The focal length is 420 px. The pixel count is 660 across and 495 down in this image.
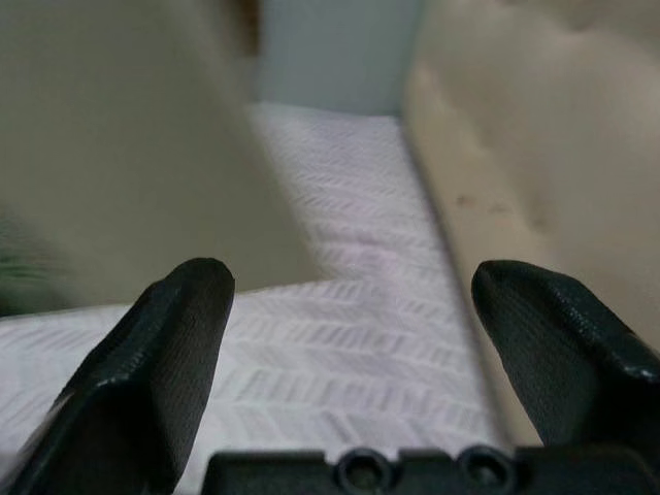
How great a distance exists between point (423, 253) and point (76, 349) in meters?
0.42

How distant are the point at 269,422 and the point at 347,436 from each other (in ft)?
0.22

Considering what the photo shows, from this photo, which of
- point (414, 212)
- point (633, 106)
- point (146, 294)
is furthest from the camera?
point (414, 212)

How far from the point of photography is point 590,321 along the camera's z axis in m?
0.07

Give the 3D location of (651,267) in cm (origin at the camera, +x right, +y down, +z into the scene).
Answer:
(19.3, 1.4, 24.9)

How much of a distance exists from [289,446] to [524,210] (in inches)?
12.02

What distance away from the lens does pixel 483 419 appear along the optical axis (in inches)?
15.44

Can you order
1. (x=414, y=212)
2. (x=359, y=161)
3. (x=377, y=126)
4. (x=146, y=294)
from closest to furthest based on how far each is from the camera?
1. (x=146, y=294)
2. (x=414, y=212)
3. (x=359, y=161)
4. (x=377, y=126)

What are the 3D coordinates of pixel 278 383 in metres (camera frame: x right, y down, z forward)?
(-0.048, 0.130, 0.387)

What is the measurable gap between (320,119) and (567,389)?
0.88 metres

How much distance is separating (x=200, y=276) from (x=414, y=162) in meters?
0.77

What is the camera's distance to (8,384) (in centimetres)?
34.9

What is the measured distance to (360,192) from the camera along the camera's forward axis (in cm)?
69.9

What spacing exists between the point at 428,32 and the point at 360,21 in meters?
0.14

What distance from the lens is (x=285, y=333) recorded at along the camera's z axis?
0.43 meters

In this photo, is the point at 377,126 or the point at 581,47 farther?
the point at 377,126

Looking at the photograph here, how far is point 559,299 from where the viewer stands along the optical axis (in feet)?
0.24

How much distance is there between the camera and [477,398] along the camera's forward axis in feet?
1.34

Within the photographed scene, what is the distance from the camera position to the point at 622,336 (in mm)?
64

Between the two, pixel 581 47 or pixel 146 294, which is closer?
pixel 146 294

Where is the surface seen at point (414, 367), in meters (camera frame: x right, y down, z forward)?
(0.085, 0.126, 0.425)

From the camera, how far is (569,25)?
1.281ft

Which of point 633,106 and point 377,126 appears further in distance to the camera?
point 377,126
